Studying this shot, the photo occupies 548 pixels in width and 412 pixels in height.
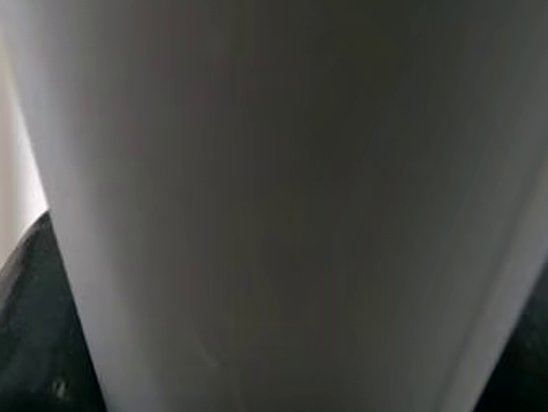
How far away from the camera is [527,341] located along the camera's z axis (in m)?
0.064

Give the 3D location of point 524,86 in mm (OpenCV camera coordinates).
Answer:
(20, -10, 55)

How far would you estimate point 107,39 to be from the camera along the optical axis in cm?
4.8

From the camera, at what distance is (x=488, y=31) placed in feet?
0.162

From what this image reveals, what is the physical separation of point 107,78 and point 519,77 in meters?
0.033

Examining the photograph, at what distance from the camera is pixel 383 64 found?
4.8 cm

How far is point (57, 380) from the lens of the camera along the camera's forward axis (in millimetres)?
58

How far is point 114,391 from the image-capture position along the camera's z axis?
0.206 feet

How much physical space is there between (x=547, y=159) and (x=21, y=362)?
0.051 meters

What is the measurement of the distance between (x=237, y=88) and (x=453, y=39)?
16mm

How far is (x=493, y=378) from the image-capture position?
64mm

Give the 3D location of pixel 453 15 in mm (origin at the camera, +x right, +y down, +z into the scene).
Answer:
(13, -14, 47)

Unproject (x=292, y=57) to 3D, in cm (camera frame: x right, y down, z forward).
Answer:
(0.1, -1.1, 4.7)

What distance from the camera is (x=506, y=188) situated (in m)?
0.060

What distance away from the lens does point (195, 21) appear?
46mm
